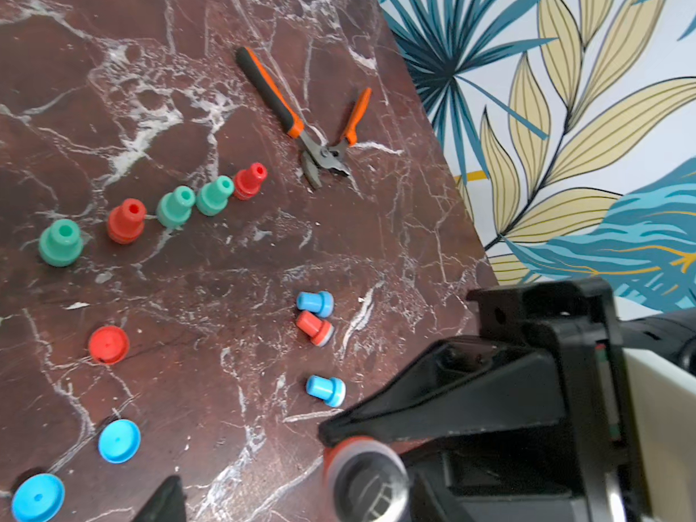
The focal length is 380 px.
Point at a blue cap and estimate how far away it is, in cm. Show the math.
Position in the image: (41, 495)
Opposite edges: (22, 484), (54, 515)
Size in the image = √((54 − 22)² + (515 − 484)²) = 45 px
True size ≈ 2.7 cm
Depth = focal length × true size / size in the image = 380 × 2.7 / 45 = 22.8 cm
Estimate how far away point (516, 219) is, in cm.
70.7
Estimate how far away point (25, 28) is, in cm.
31.3
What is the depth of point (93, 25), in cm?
35.0
